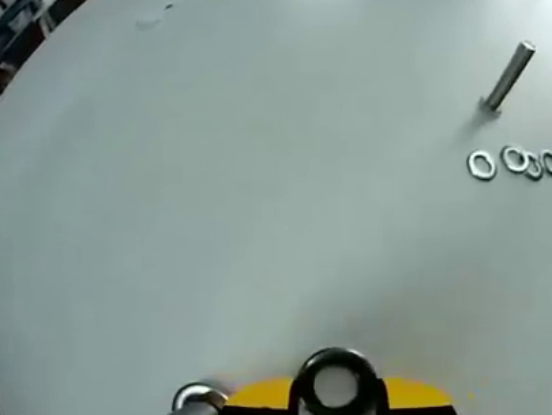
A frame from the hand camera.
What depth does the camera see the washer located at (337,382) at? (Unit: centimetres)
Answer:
11.3cm
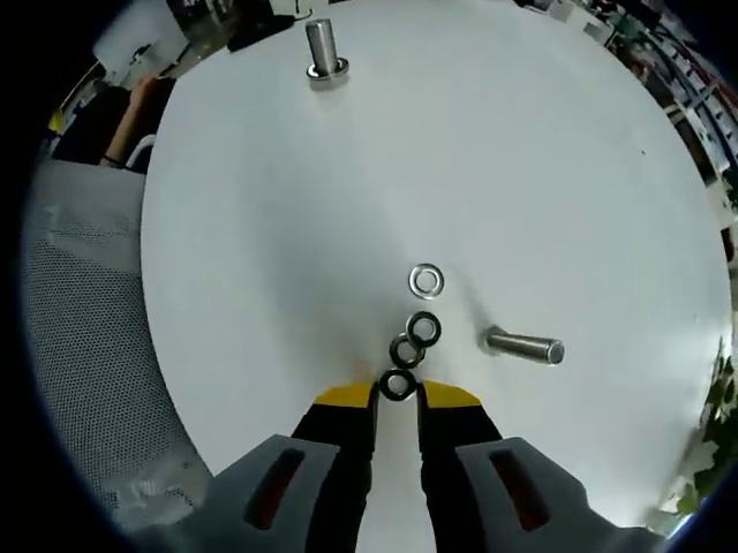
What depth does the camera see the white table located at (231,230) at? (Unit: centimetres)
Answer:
13.6cm
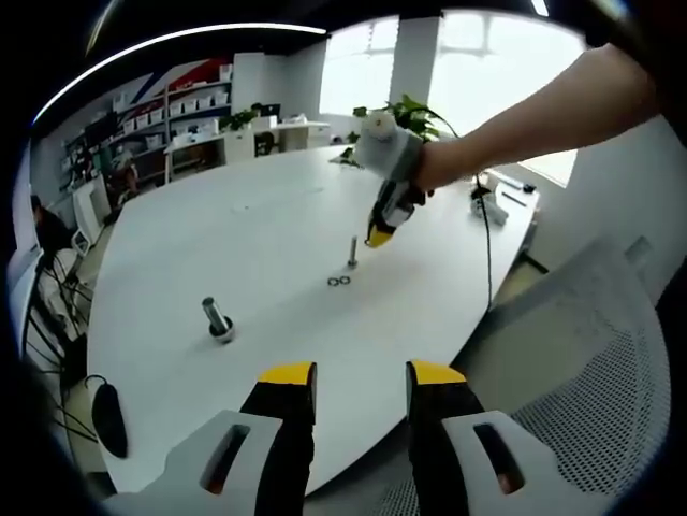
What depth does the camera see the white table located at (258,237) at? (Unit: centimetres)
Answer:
45.1cm
